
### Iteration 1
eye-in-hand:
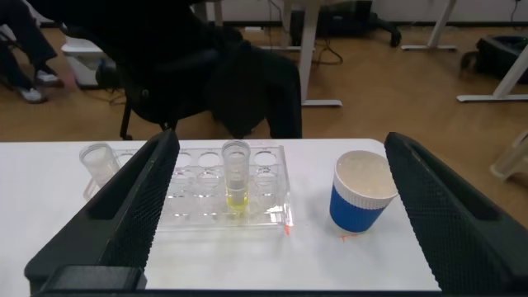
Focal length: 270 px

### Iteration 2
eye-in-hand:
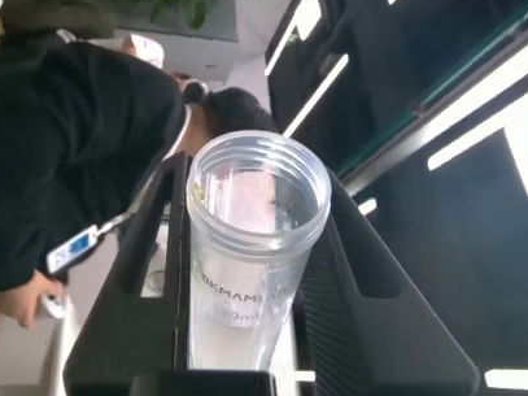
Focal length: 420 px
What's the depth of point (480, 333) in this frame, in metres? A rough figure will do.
It's 3.6 m away.
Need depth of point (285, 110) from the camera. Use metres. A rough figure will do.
Estimated at 6.1 m.
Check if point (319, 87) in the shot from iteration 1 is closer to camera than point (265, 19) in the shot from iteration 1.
yes
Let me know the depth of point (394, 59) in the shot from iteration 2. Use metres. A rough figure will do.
4.4 m, roughly.
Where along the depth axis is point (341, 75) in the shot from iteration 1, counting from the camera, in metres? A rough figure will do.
About 2.2 m.
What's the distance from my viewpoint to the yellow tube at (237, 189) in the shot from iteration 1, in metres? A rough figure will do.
About 0.3 m.
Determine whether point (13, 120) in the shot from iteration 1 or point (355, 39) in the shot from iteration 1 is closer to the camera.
Point (13, 120) in the shot from iteration 1 is closer to the camera.
